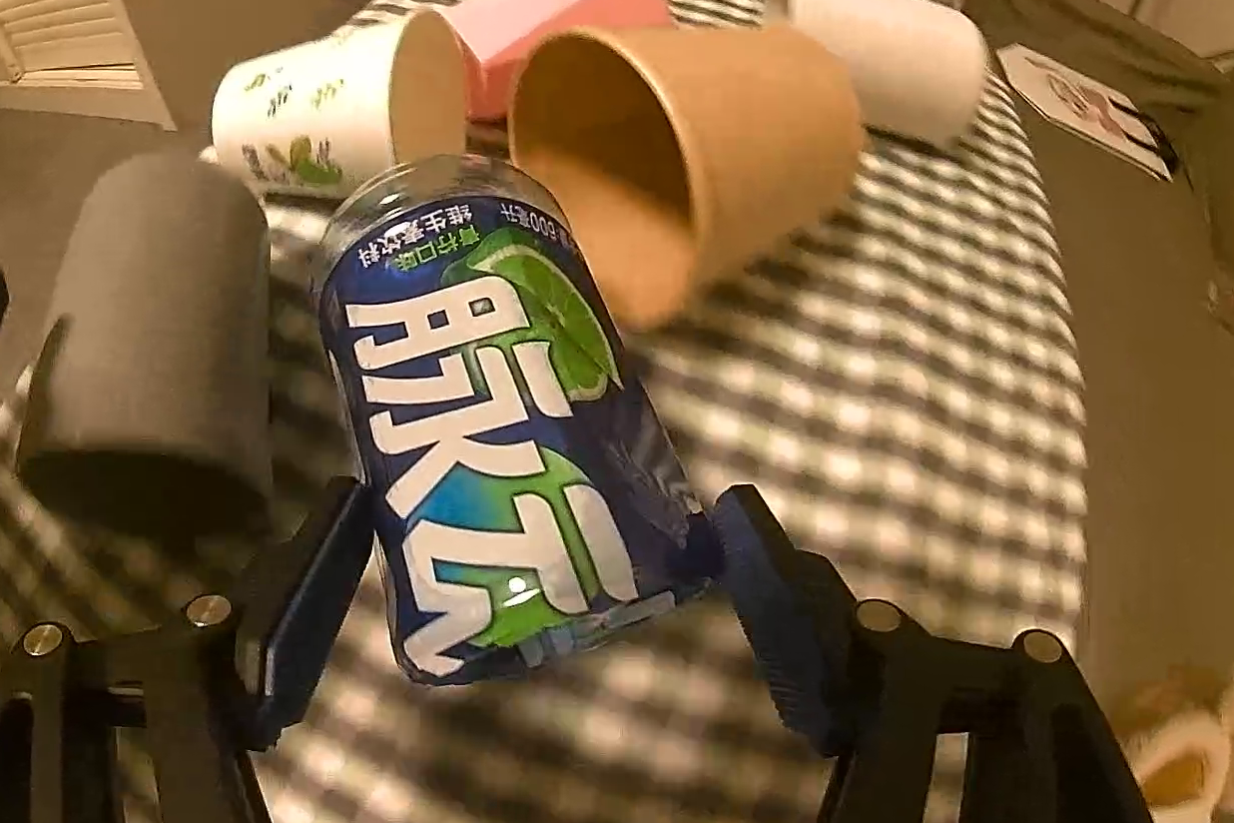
> Which sits closer to the camera, the blue-labelled bottle or the brown paper cup, in this frame?
The blue-labelled bottle.
> Please check if the blue-labelled bottle's width goes beyond 35 mm.
Yes.
> What distance separates the blue-labelled bottle at (516,437) from the brown paper cup at (686,148), in millimetres? Roughly is fine.
74 mm.
